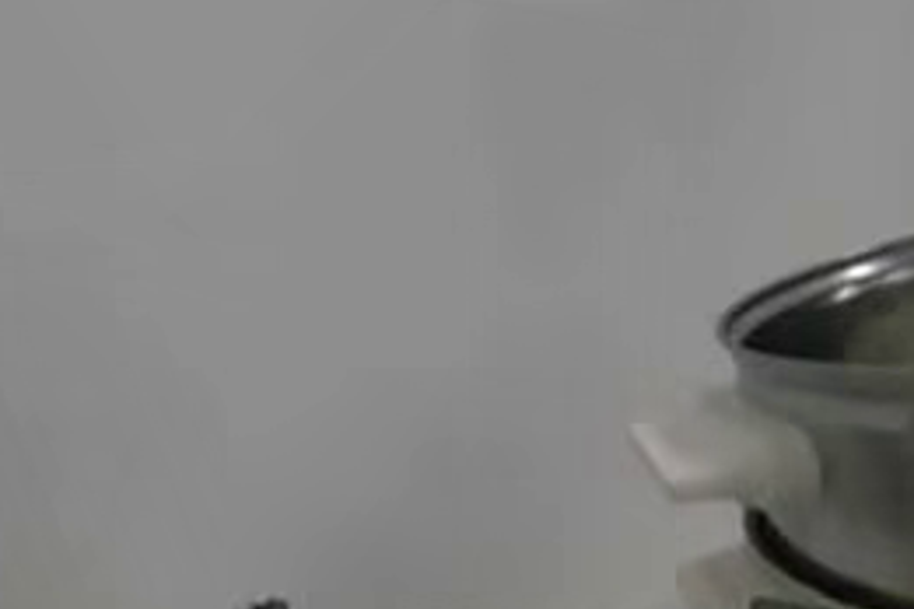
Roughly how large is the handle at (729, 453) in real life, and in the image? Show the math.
Actual size ≈ 4.2 cm
Edge pixels: (660, 485), (788, 427)
Size in the image = sqrt((788 - 660)^2 + (485 - 427)^2) = 141 px
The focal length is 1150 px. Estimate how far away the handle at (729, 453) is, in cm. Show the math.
Depth = focal length * actual size / size in the image = 1150 * 4.2 / 141 = 34.3 cm
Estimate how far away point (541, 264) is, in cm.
67.7
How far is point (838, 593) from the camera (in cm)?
33.9
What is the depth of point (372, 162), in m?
0.67
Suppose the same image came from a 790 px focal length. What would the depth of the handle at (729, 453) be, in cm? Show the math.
Depth = focal length * actual size / size in the image = 790 * 4.2 / 141 = 23.5 cm
